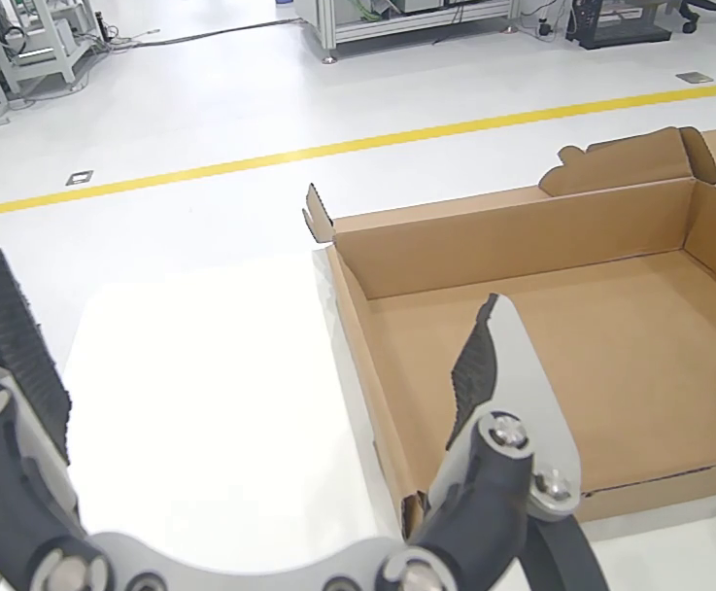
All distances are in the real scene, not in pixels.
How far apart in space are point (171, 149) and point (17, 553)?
7.944ft

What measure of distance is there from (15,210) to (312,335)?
2.139 meters

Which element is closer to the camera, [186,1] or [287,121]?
[287,121]

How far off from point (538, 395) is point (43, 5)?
3.856 metres

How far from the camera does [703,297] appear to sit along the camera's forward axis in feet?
1.397

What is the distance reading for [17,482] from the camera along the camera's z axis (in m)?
0.064

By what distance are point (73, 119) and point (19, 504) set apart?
10.620 ft

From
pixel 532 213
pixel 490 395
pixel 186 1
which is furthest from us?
pixel 186 1

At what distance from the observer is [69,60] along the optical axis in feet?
9.638

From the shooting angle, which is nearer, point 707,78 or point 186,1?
point 707,78

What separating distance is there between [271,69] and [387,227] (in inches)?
113.42

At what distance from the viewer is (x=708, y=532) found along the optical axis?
0.959 feet

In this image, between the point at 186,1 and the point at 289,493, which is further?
the point at 186,1

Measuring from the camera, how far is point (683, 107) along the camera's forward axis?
7.270 ft

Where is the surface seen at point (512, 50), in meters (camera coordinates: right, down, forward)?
(0.872, -1.395, 2.804)

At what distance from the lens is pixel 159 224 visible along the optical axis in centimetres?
172.6

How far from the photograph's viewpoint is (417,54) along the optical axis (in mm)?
2827

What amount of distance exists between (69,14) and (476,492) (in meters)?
4.444

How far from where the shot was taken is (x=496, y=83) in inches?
97.42

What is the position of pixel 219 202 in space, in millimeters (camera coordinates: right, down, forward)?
(-552, -376, 1807)

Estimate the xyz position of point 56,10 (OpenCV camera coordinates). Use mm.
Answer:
(-2198, -2153, 2914)

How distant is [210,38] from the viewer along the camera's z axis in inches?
137.13

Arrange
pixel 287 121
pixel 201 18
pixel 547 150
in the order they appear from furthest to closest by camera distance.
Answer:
pixel 201 18, pixel 287 121, pixel 547 150
